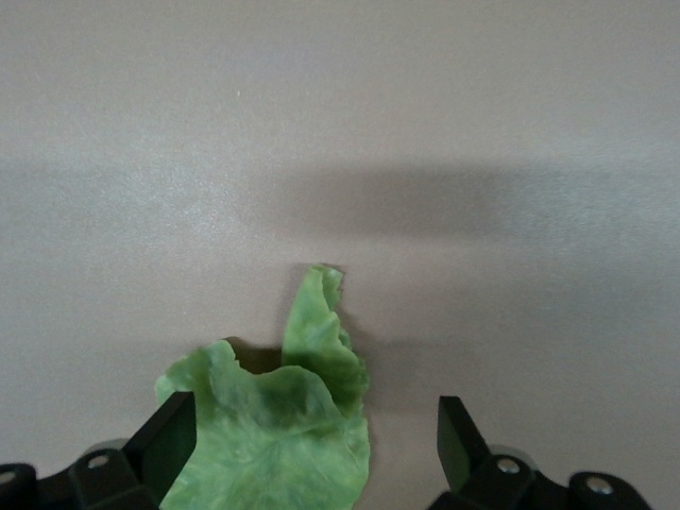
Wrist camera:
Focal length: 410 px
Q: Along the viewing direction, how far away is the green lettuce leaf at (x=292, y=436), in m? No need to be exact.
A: 0.19
